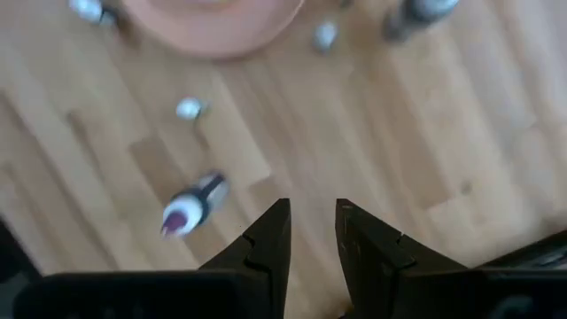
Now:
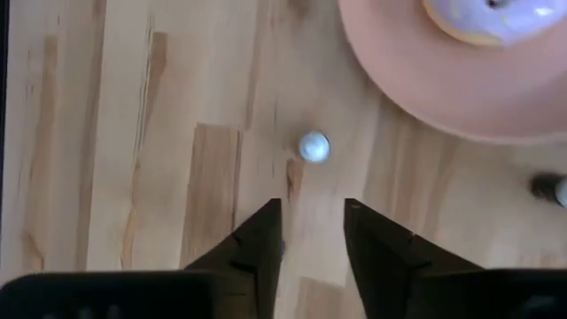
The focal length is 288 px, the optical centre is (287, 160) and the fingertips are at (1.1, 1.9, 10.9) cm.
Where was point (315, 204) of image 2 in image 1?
[225, 145]
